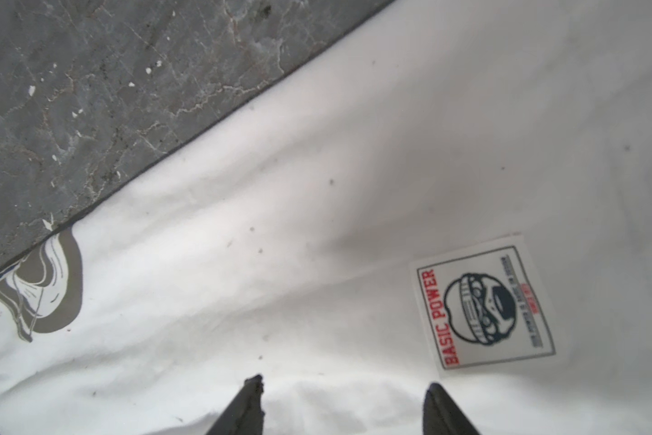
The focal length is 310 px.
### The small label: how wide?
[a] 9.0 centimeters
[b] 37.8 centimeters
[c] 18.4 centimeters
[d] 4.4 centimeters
d

